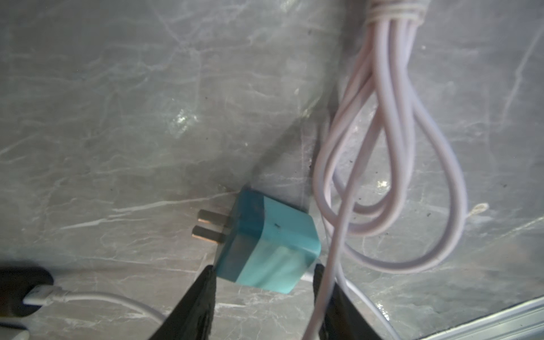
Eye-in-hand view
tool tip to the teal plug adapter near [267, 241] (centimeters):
2.0
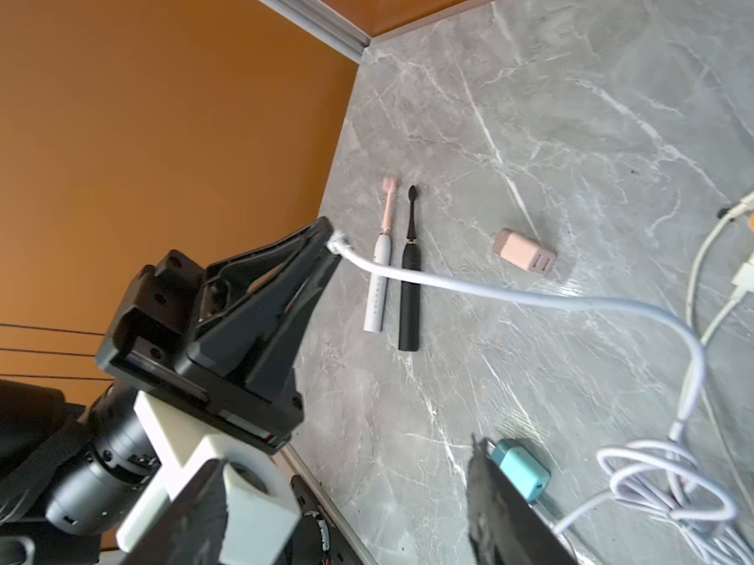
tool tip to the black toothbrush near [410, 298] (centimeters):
44.6
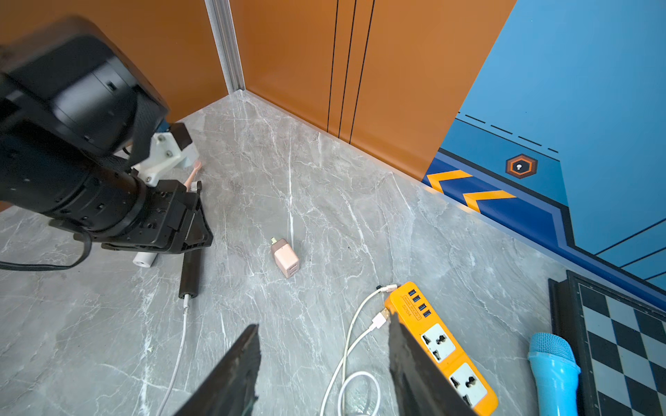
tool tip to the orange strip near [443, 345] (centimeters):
29.4
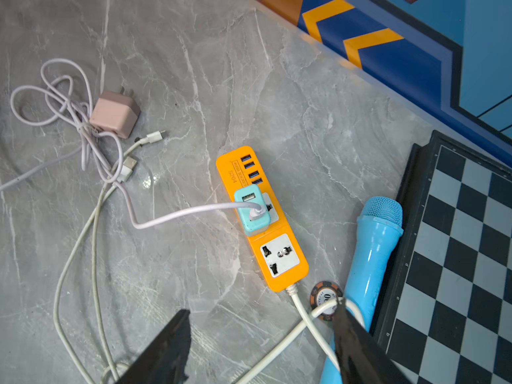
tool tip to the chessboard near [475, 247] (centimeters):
29.7
